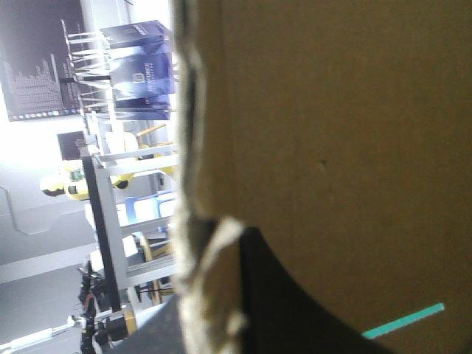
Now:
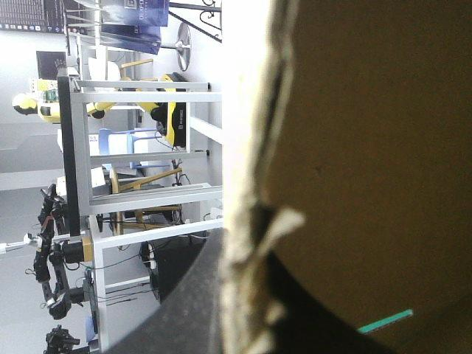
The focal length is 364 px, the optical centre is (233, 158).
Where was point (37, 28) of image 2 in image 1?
[56, 113]
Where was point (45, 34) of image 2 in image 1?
[63, 117]
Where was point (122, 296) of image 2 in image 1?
out of view
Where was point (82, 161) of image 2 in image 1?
[113, 232]
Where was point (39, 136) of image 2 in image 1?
[68, 215]
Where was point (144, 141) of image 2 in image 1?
[168, 203]
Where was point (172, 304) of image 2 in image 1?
on the gripper
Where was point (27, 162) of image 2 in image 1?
[59, 242]
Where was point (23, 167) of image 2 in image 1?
[56, 247]
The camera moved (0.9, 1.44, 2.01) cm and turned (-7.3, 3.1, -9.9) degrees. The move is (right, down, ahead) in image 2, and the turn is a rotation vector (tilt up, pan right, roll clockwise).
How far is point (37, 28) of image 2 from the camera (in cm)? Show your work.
Match in image 1: (56, 113)
Lens distortion: small
With the camera's turn undone = (56, 113) rotated by (7.3, -3.1, 9.9) degrees = (40, 29)
Shift in x = 40 − 37 = 3 px, too small to triangulate
Estimated depth ≈ 321.0 cm
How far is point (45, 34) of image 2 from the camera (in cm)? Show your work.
Match in image 1: (63, 117)
Lens distortion: small
With the camera's turn undone = (63, 117) rotated by (7.3, -3.1, 9.9) degrees = (47, 35)
Shift in x = 47 − 45 = 2 px, too small to triangulate
Estimated depth ≈ 330.0 cm
